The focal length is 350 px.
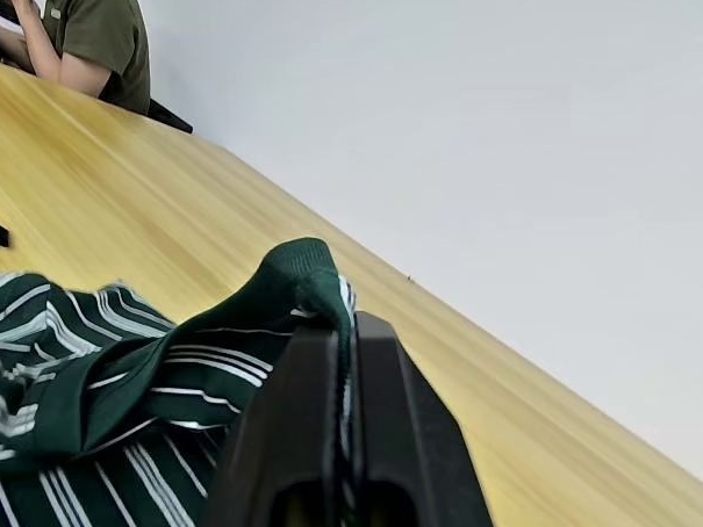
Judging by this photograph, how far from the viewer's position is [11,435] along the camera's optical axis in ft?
0.478

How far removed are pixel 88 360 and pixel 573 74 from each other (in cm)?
80.1

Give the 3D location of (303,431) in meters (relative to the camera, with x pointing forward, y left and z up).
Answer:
(0.060, 0.008, -0.030)

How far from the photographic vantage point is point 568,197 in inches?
26.19

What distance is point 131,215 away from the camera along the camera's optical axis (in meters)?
0.420

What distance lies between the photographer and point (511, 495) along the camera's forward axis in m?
0.312

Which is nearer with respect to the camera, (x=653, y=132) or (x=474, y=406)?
(x=474, y=406)

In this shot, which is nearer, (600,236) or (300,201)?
(600,236)

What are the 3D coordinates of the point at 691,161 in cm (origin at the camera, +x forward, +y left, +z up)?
(57.3, -54.4, 16.2)

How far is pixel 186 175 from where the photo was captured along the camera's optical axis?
0.677 m

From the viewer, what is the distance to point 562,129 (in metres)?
0.663

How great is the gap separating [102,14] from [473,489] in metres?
1.096

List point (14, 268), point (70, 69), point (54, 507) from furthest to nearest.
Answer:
point (70, 69) → point (14, 268) → point (54, 507)

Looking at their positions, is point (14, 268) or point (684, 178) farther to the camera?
point (684, 178)

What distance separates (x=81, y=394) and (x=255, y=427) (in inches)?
5.76

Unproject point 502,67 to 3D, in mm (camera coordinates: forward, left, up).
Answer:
(703, -287, 371)

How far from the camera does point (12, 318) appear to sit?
0.625 ft

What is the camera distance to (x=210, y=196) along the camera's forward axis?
0.632 m

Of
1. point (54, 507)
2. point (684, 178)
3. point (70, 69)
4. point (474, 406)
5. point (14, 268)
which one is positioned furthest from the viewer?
point (70, 69)

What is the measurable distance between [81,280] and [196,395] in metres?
0.197

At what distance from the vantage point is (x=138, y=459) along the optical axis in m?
0.171

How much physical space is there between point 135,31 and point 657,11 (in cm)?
103.1

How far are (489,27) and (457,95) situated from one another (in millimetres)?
125
